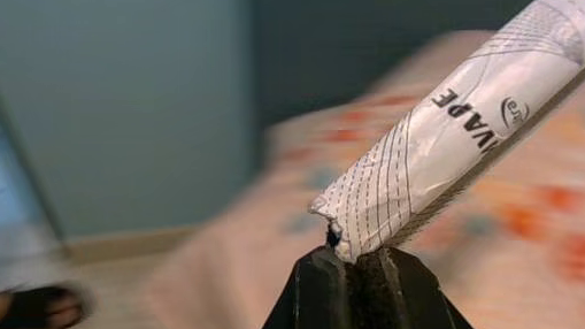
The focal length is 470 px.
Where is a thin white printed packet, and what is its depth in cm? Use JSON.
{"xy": [485, 130], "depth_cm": 9.5}
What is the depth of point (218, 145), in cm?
91.1
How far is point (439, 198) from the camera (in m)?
0.097
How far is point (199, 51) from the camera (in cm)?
80.4
